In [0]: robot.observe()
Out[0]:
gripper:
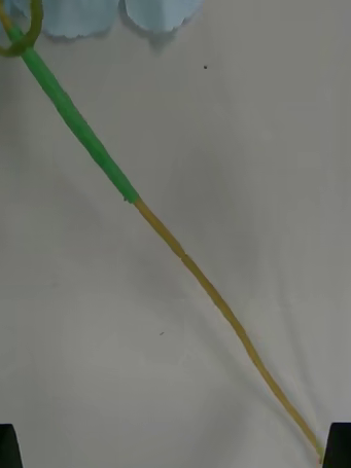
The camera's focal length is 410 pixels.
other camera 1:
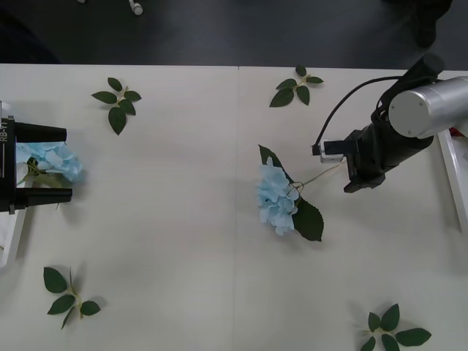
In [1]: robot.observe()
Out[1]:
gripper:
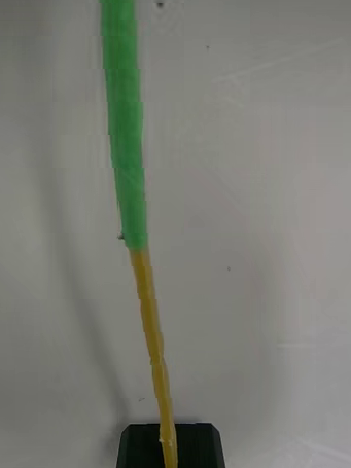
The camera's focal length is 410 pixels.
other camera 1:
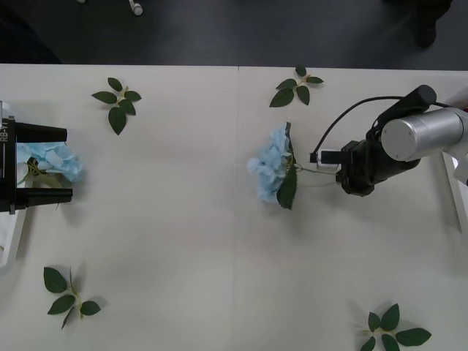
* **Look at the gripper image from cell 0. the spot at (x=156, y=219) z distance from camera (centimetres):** 14.1
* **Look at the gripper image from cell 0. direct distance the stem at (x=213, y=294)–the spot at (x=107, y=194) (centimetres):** 5.1
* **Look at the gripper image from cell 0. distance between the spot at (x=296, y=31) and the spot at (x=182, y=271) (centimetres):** 8.7
